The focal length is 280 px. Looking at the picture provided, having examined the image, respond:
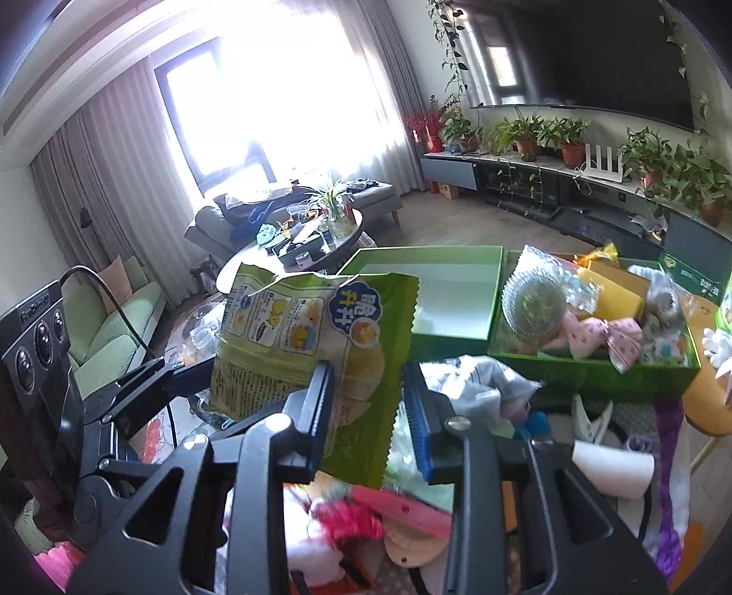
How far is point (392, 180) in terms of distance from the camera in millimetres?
2546

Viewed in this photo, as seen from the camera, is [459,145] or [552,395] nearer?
[552,395]

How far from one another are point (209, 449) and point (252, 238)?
169.5cm

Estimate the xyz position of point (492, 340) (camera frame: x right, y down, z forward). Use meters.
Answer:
(0.134, 0.045, 0.280)

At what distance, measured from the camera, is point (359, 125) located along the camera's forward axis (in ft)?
7.383

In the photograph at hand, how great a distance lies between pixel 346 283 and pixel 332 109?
8.669 feet

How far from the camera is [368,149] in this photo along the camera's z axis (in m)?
2.377

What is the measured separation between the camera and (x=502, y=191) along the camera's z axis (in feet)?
5.448

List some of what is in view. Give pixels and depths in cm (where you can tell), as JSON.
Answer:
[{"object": "round coffee table", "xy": [242, 265]}, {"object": "white clip", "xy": [583, 424], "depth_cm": 20.0}, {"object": "orange round stool", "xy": [708, 389]}, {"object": "paper roll", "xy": [613, 466]}, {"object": "empty green box", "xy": [435, 293], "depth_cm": 46.9}]

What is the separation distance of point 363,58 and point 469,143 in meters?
1.352

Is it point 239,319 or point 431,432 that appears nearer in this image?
point 431,432

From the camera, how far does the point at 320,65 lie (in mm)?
1869

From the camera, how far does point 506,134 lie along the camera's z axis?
1.284 meters

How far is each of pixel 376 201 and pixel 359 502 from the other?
6.167 feet

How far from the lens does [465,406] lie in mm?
211

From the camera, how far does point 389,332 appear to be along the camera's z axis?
0.122 m

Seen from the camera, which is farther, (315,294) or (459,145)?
(459,145)

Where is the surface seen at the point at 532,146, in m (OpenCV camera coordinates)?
(0.965, -0.893, 1.269)
